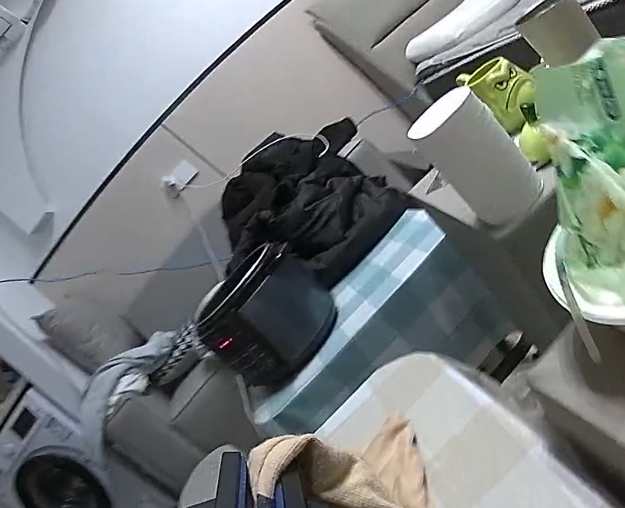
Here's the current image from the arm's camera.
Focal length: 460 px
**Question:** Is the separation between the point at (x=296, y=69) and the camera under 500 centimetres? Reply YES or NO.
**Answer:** YES.

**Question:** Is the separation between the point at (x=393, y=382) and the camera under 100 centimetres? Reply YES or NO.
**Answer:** YES.

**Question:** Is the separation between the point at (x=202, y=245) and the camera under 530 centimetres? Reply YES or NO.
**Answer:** YES.

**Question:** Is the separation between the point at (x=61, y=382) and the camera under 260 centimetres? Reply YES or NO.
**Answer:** YES.

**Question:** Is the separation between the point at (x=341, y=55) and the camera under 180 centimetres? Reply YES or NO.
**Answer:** NO.

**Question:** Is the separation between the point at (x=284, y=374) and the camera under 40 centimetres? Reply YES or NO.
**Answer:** NO.

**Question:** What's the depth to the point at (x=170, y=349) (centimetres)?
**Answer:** 176 centimetres.

